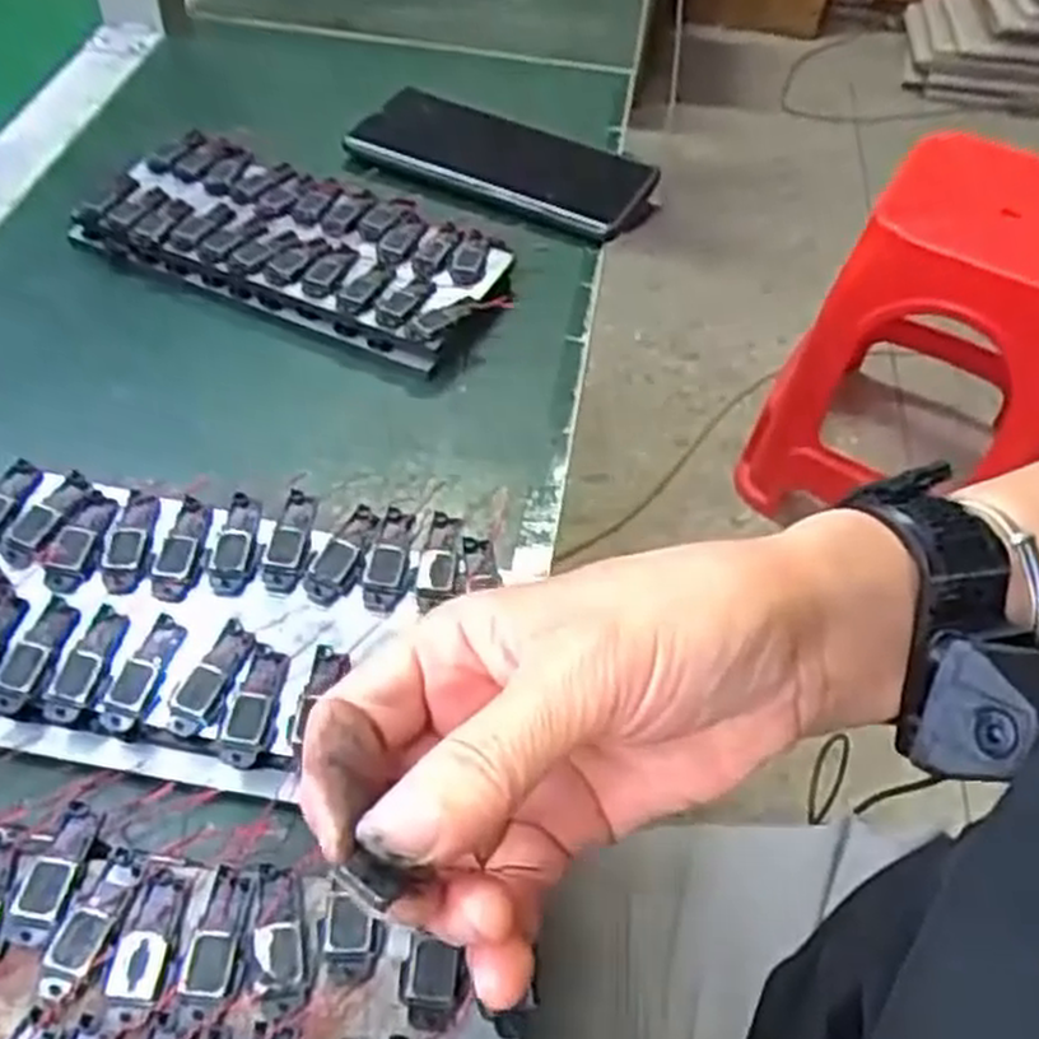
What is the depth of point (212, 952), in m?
0.267
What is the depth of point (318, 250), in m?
0.477
